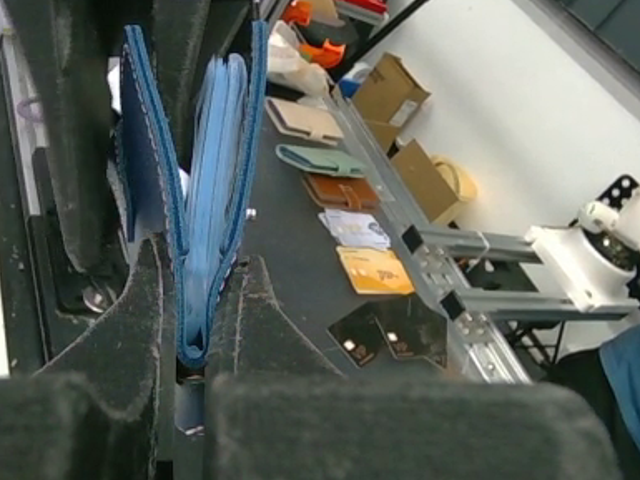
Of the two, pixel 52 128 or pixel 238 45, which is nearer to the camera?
pixel 52 128

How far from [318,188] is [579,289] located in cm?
44.5

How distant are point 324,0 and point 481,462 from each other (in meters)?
1.161

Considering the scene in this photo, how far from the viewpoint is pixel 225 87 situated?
5.19 inches

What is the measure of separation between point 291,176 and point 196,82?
0.712 m

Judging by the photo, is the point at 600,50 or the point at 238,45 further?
the point at 600,50

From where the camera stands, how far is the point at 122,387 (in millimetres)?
71

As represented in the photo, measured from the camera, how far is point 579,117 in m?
2.465

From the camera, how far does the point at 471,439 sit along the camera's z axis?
0.033m

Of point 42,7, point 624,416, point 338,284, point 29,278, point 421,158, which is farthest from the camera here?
point 421,158

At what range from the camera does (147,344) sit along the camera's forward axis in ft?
0.284

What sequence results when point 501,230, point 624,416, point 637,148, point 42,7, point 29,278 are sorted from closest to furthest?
1. point 42,7
2. point 29,278
3. point 624,416
4. point 637,148
5. point 501,230

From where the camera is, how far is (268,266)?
0.725m

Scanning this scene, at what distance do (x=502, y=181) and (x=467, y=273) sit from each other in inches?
71.63

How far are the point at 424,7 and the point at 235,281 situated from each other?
120.76 inches

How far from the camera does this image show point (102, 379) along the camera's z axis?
2.92 inches

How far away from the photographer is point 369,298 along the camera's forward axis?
0.788 m

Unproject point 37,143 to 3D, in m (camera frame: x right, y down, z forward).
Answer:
(-0.294, -0.100, 0.643)

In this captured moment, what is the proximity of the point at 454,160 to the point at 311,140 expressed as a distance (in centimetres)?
201.2

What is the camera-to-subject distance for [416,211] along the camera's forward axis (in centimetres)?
98.7

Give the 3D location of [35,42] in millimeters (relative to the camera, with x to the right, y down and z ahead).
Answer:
(-65, -45, 140)

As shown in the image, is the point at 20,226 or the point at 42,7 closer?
the point at 42,7

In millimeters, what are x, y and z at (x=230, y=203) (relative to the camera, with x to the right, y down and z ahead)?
(-17, -7, 123)
